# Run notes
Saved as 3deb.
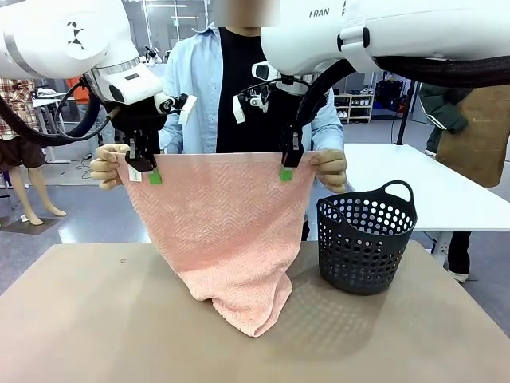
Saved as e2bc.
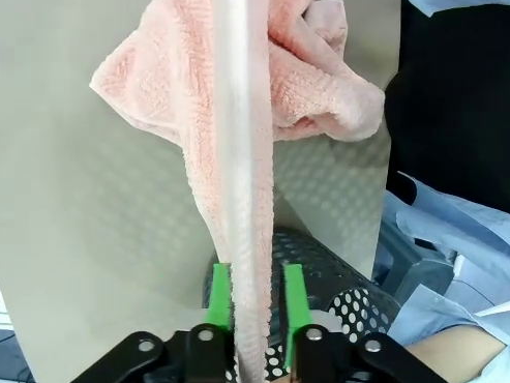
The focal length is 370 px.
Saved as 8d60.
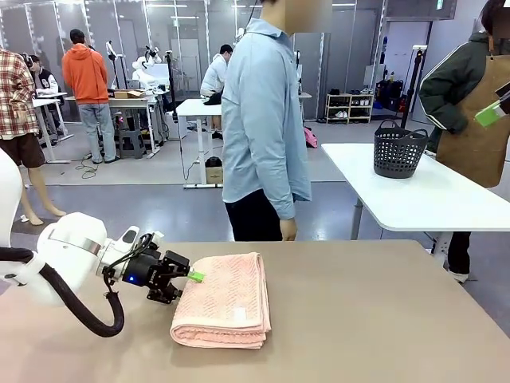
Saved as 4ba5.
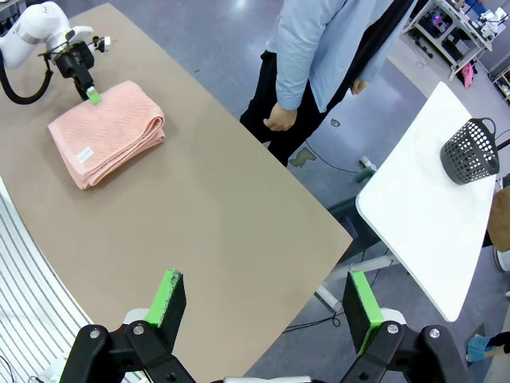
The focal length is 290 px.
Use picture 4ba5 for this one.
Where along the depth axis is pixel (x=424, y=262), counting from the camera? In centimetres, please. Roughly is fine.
81 centimetres
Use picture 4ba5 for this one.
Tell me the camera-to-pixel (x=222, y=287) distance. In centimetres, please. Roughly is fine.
60 centimetres
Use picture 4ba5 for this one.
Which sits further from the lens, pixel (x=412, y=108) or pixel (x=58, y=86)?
Pixel (x=412, y=108)
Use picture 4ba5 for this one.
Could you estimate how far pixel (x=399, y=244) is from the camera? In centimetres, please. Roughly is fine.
81 centimetres
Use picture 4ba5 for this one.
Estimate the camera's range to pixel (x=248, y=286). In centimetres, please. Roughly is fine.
62 centimetres
